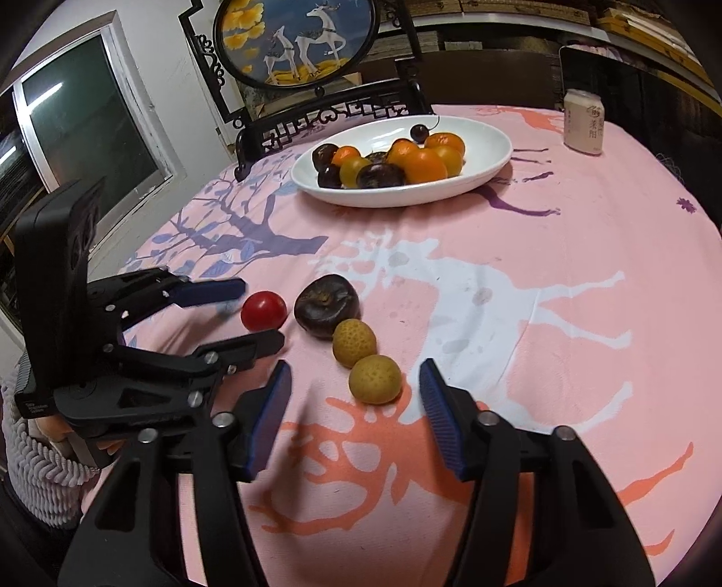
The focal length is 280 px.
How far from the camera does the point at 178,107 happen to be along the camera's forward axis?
0.903 meters

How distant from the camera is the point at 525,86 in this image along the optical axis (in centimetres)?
67.7

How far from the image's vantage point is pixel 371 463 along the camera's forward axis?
0.360 feet

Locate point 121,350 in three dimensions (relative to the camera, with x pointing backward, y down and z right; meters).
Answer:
(-0.096, 0.027, -0.115)

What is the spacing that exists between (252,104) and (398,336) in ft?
5.503

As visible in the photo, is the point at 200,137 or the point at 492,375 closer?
the point at 492,375

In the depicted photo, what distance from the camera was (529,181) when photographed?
0.225m

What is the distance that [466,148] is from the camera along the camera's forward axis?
28.8 centimetres

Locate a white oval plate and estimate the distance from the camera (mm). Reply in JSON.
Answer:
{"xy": [489, 135], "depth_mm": 269}

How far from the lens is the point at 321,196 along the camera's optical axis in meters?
0.239

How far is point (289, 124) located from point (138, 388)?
1.776 feet

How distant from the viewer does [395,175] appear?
0.218 m

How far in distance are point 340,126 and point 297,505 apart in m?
0.573

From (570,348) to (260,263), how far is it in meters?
0.247

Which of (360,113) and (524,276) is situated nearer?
(524,276)

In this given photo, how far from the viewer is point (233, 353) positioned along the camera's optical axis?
13.6 centimetres

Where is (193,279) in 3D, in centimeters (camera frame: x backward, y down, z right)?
(-25.8, -1.7, -17.3)

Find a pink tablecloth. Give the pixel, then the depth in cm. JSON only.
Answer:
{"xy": [563, 316], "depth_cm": 12.9}

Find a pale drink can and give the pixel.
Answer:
[584, 121]

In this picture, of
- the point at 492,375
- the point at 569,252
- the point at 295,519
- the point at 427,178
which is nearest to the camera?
the point at 295,519
